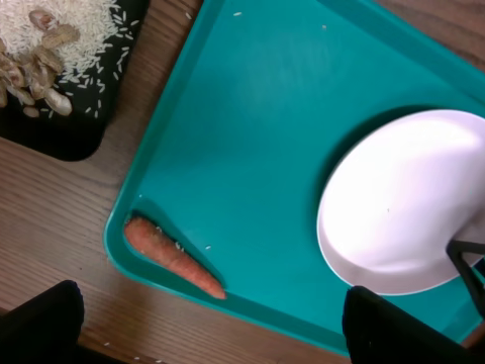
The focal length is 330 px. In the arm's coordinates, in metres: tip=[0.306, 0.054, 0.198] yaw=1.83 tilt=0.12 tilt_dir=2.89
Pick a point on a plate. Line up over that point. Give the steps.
Plate: pixel (422, 188)
Going straight down, the gripper lands at: (200, 141)
Error right in the image ~ 0.210 m
Error up in the image ~ -0.044 m
Image right, in the arm's axes = (cos(yaw), sin(yaw)) = (cos(1.83), sin(1.83)) = (-0.256, 0.967)
Image up, in the arm's axes = (-sin(yaw), cos(yaw)) = (-0.967, -0.256)
Move = error right * image right + error up * image up = 0.210 * (-0.256, 0.967) + (-0.044) * (-0.967, -0.256) = (-0.011, 0.214) m
Goal = tip + move = (0.306, 0.054) + (-0.011, 0.214) = (0.295, 0.268) m
Length of the move = sqrt((-0.011)**2 + 0.214**2) = 0.214 m
Lined up before the move (within 0.02 m)? 0.214 >= 0.02, so no
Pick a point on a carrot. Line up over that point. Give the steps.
Carrot: pixel (151, 243)
Going straight down, the gripper lands at: (200, 141)
Error right in the image ~ -0.043 m
Error up in the image ~ -0.086 m
Image right, in the arm's axes = (cos(yaw), sin(yaw)) = (cos(1.83), sin(1.83)) = (-0.256, 0.967)
Image up, in the arm's axes = (-sin(yaw), cos(yaw)) = (-0.967, -0.256)
Move = error right * image right + error up * image up = -0.043 * (-0.256, 0.967) + (-0.086) * (-0.967, -0.256) = (0.094, -0.020) m
Goal = tip + move = (0.306, 0.054) + (0.094, -0.020) = (0.400, 0.034) m
Length of the move = sqrt(0.094**2 + (-0.020)**2) = 0.096 m
Lined up before the move (within 0.02 m)? 0.096 >= 0.02, so no
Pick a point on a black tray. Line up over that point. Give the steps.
Black tray: pixel (66, 137)
Going straight down, the gripper lands at: (200, 141)
Error right in the image ~ -0.112 m
Error up in the image ~ 0.005 m
Image right, in the arm's axes = (cos(yaw), sin(yaw)) = (cos(1.83), sin(1.83)) = (-0.256, 0.967)
Image up, in the arm's axes = (-sin(yaw), cos(yaw)) = (-0.967, -0.256)
Move = error right * image right + error up * image up = -0.112 * (-0.256, 0.967) + 0.005 * (-0.967, -0.256) = (0.024, -0.110) m
Goal = tip + move = (0.306, 0.054) + (0.024, -0.110) = (0.330, -0.056) m
Length of the move = sqrt(0.024**2 + (-0.110)**2) = 0.113 m
Lined up before the move (within 0.02 m)? 0.113 >= 0.02, so no
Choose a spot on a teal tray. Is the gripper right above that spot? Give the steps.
Teal tray: pixel (301, 71)
Going straight down, the gripper lands at: (200, 141)
Error right in the image ~ 0.083 m
Error up in the image ~ 0.059 m
Image right, in the arm's axes = (cos(yaw), sin(yaw)) = (cos(1.83), sin(1.83)) = (-0.256, 0.967)
Image up, in the arm's axes = (-sin(yaw), cos(yaw)) = (-0.967, -0.256)
Move = error right * image right + error up * image up = 0.083 * (-0.256, 0.967) + 0.059 * (-0.967, -0.256) = (-0.078, 0.065) m
Goal = tip + move = (0.306, 0.054) + (-0.078, 0.065) = (0.228, 0.119) m
Length of the move = sqrt((-0.078)**2 + 0.065**2) = 0.102 m
Lined up (within 0.02 m)? 0.102 >= 0.02, so no
